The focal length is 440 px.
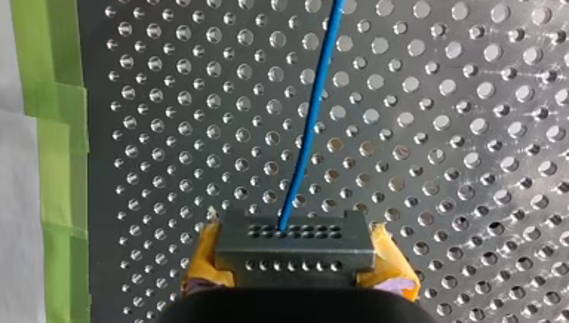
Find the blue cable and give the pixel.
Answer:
(313, 111)

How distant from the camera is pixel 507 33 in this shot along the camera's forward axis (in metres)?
0.239

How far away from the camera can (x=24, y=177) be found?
0.340m

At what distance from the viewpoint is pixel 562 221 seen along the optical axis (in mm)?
257

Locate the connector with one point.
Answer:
(295, 243)

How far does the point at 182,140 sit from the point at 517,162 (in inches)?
8.13

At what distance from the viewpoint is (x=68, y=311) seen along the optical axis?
364mm

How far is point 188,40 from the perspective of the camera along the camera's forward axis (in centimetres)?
28.1

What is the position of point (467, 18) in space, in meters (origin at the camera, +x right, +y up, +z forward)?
(0.098, 0.076, 0.242)

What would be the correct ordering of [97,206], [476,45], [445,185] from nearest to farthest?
1. [476,45]
2. [445,185]
3. [97,206]

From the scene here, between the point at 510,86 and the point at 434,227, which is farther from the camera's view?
the point at 434,227

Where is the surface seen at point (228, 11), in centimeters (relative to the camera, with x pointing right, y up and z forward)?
(-3.3, 9.0, 27.1)

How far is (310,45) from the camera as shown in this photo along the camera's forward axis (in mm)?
265

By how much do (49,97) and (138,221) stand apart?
0.106 meters

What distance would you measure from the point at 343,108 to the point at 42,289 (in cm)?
28.8

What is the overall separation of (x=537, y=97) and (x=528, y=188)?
0.053 meters

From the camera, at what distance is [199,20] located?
0.277 metres

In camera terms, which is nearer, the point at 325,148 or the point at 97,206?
the point at 325,148

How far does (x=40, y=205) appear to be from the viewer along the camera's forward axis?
0.341 meters
